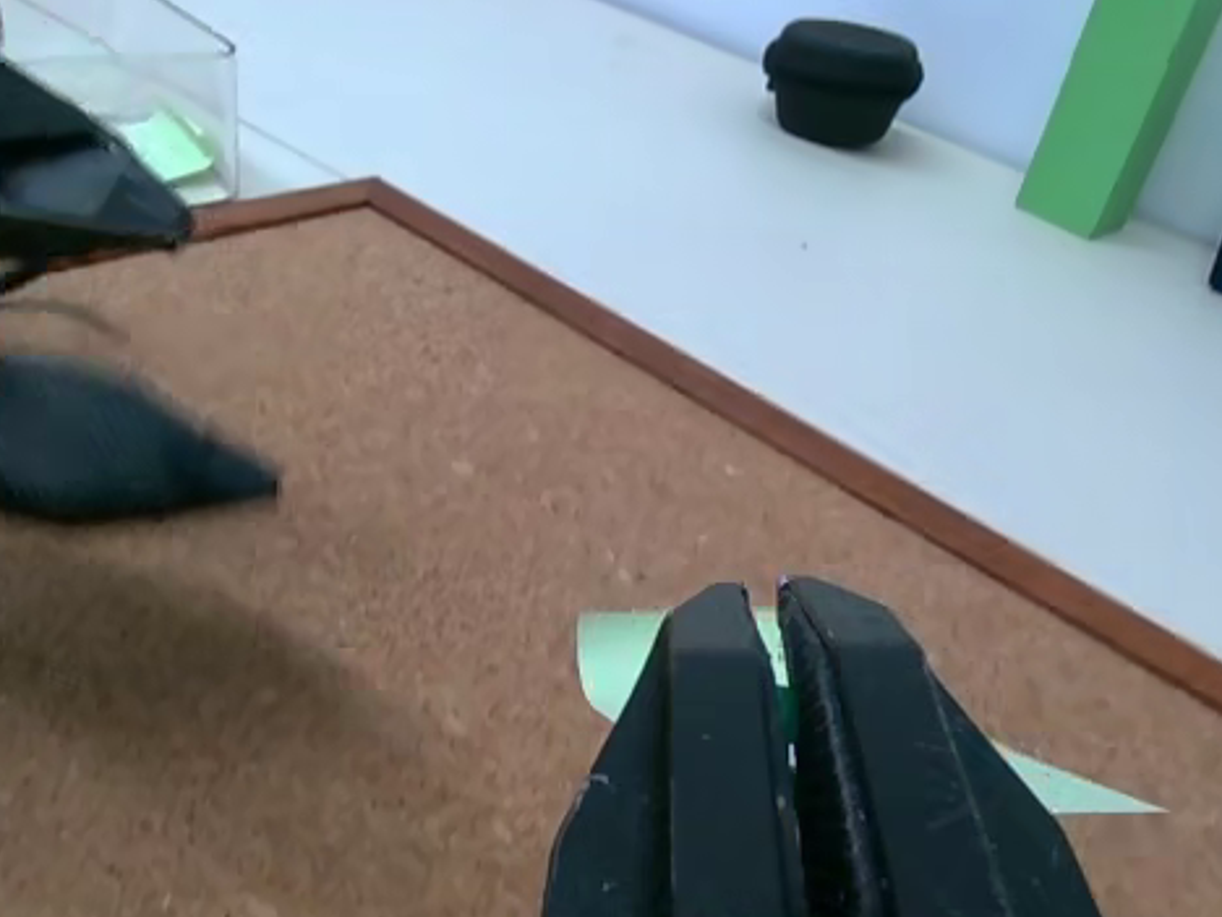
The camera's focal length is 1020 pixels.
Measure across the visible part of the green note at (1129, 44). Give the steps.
Real size ≈ 5.0 cm
Edge pixels: (1087, 26), (1191, 73)
Size in pixels = √((1191 − 1087)² + (73 − 26)²) = 114 px
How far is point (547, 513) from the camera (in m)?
0.250
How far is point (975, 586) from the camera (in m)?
0.263
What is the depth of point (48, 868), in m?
0.156
